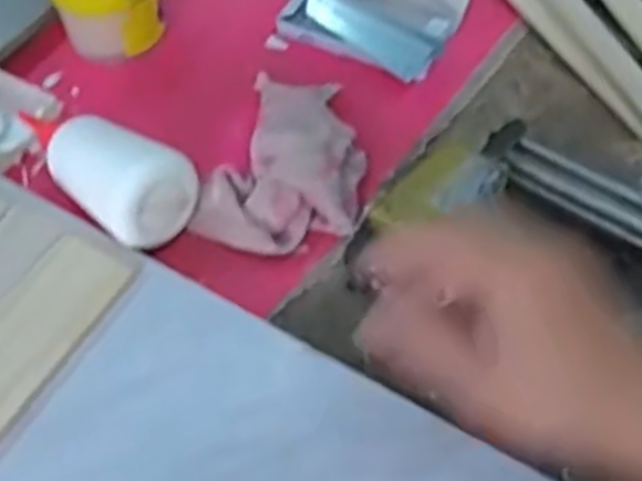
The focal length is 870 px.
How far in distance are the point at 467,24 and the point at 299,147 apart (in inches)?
7.79

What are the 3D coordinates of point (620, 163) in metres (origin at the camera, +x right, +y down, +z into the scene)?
(0.201, -0.052, 0.585)

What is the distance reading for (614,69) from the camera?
0.614 m

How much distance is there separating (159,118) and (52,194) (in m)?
0.101

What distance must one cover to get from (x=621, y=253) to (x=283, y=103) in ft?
0.798

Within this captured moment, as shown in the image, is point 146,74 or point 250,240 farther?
point 146,74

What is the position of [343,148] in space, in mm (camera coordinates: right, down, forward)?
(15, -60, 577)

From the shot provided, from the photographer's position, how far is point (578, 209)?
533 millimetres

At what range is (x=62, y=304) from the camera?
0.517m

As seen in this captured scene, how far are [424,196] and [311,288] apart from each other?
0.309 feet

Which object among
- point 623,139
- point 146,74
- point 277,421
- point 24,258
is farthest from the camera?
point 146,74

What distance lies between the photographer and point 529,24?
0.663 m

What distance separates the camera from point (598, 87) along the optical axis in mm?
623

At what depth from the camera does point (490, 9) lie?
0.678 m

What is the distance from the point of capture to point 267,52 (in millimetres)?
671

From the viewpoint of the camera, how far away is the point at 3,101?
2.172 ft

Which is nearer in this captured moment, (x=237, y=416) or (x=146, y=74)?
(x=237, y=416)

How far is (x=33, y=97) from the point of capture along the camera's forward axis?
25.12 inches

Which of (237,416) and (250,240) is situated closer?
(237,416)

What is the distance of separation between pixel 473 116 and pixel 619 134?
0.101 meters

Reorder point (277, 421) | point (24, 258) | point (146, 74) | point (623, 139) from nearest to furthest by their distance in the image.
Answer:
point (277, 421), point (24, 258), point (623, 139), point (146, 74)

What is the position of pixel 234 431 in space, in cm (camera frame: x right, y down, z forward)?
(-4.7, 10.4, 46.4)

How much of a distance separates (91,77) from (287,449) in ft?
1.159
